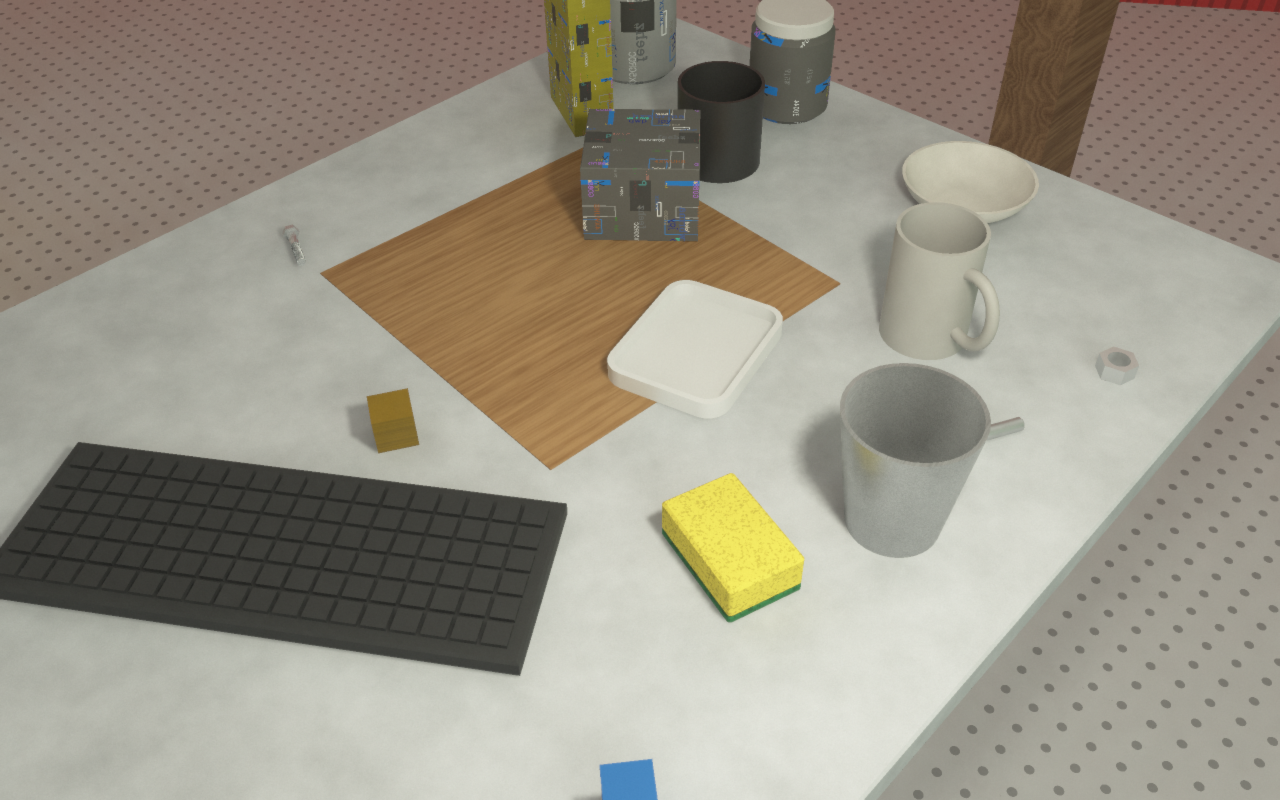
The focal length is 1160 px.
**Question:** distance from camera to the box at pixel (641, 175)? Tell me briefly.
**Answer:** 38.0 in.

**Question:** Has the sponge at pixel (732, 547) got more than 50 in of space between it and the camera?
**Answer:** No

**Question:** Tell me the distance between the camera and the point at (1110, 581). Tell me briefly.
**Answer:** The point at (1110, 581) sits about 66.8 in away.

